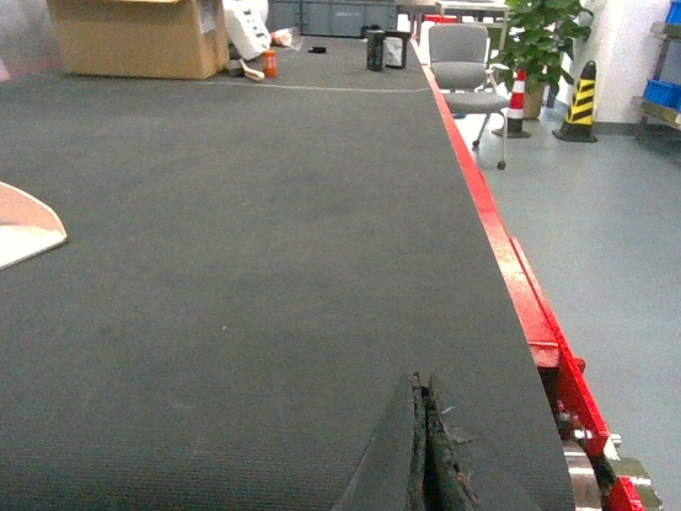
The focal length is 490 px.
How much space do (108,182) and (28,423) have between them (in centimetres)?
51.7

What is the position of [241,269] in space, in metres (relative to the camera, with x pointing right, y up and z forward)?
(-0.111, -0.017, 0.567)

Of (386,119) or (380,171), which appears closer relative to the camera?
(380,171)

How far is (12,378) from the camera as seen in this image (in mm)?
411

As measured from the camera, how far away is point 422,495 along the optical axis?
71 mm

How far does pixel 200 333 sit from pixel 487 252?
354mm

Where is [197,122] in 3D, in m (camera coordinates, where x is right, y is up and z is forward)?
(-0.322, 0.302, 1.146)

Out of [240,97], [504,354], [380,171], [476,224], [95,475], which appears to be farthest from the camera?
[240,97]

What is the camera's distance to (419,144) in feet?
3.355

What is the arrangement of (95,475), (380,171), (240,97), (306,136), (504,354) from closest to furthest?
1. (95,475)
2. (504,354)
3. (380,171)
4. (306,136)
5. (240,97)

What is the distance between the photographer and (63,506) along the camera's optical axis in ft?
1.108

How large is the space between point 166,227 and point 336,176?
1.014ft

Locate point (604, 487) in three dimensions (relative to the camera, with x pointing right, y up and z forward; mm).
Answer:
(197, -174, 354)

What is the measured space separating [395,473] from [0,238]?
69.1 cm

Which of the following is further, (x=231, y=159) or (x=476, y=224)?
(x=231, y=159)

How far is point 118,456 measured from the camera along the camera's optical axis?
13.81 inches

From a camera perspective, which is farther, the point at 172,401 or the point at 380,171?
the point at 380,171

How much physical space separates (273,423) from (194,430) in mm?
57

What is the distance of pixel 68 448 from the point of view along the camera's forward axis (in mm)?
356

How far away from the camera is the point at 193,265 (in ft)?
1.887

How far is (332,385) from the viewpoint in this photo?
1.324ft

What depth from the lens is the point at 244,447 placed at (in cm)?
35.2

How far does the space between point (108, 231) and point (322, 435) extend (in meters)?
0.438
